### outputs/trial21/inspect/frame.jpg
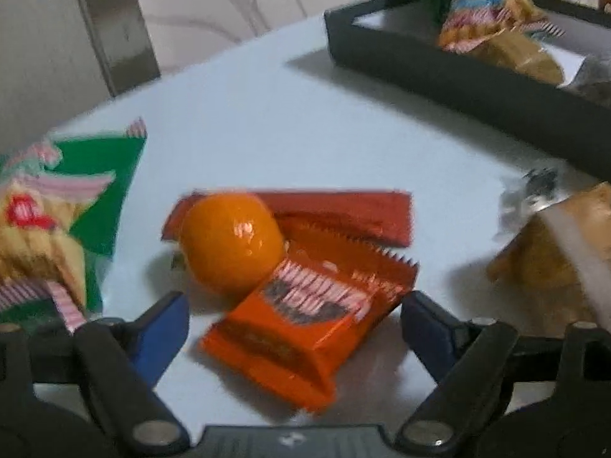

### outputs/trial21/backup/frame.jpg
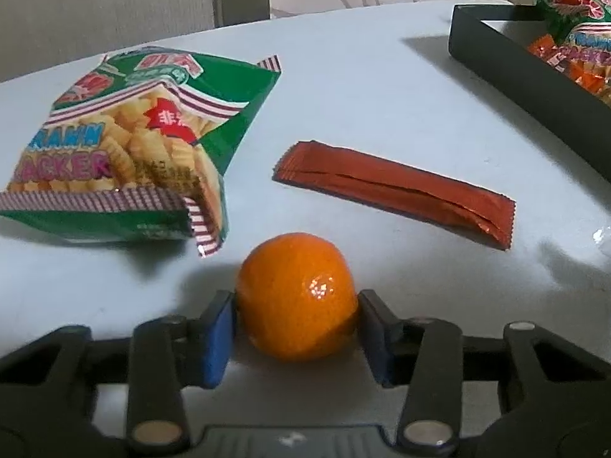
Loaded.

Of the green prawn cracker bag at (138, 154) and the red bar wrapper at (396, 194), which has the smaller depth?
green prawn cracker bag

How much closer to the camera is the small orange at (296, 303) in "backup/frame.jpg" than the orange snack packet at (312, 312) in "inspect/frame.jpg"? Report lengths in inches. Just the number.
0.9

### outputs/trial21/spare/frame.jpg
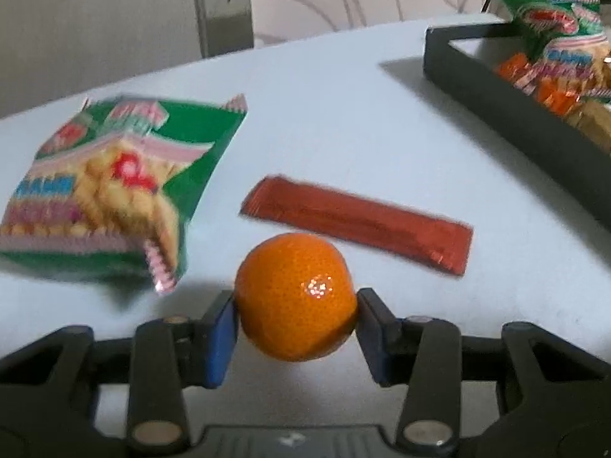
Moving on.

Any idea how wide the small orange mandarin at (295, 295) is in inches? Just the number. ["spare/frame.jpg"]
1.4

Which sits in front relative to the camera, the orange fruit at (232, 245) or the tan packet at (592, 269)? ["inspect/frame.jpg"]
tan packet

